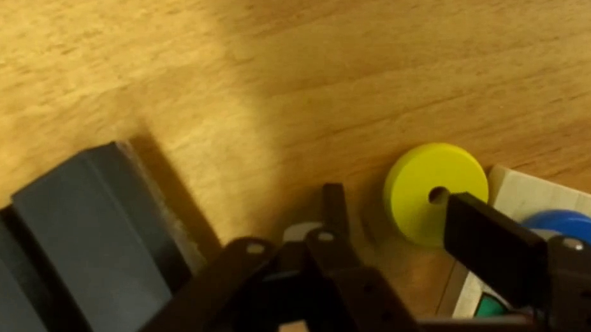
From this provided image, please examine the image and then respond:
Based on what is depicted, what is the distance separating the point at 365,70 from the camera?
16.3 cm

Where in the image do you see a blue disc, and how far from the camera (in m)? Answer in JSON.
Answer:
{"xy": [571, 224], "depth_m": 0.149}

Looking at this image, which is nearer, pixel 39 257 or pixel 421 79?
pixel 39 257

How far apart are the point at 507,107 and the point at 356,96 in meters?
0.057

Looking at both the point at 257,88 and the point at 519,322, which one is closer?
the point at 519,322

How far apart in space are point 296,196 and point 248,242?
0.054 m

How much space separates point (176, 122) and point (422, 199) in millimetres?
90

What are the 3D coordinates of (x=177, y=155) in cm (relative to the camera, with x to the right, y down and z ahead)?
(-4.1, -0.4, 16.6)

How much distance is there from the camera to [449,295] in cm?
17.6

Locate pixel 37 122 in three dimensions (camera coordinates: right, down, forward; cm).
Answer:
(-8.7, -1.5, 16.1)

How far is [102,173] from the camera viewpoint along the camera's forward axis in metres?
0.132

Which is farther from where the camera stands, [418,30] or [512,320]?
[418,30]

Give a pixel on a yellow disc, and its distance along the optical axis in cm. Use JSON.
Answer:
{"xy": [415, 176], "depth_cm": 16.2}

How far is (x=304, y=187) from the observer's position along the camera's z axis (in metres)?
0.171

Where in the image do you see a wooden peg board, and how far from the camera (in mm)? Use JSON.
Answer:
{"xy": [542, 195], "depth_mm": 158}

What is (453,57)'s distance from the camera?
16.4 cm

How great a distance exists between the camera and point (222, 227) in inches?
6.78

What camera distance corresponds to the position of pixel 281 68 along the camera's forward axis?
0.162 metres

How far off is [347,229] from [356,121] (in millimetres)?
49

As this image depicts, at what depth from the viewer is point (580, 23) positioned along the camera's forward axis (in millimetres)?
164
